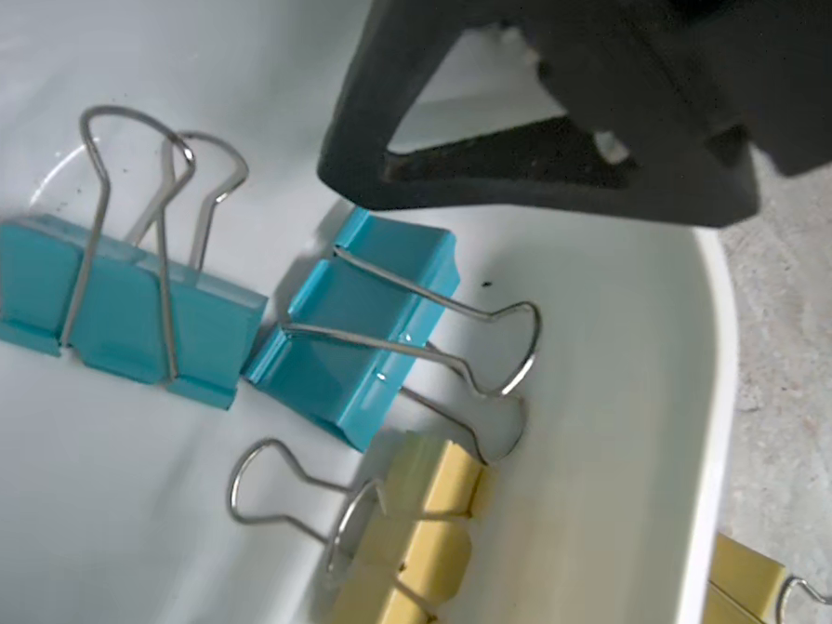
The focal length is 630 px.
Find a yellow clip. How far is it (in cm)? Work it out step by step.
Pixel: (406, 562)
Opposite edges: (361, 539), (463, 576)
Span in pixels = √((463 − 361)² + (576 − 539)²) = 109 px
Actual span ≈ 2.7 cm
Distance from the camera = focal length × actual span ÷ span in pixels = 630 × 2.7 ÷ 109 = 15.6 cm
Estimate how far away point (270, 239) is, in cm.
15.8
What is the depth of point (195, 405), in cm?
14.9
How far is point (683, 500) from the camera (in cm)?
11.7
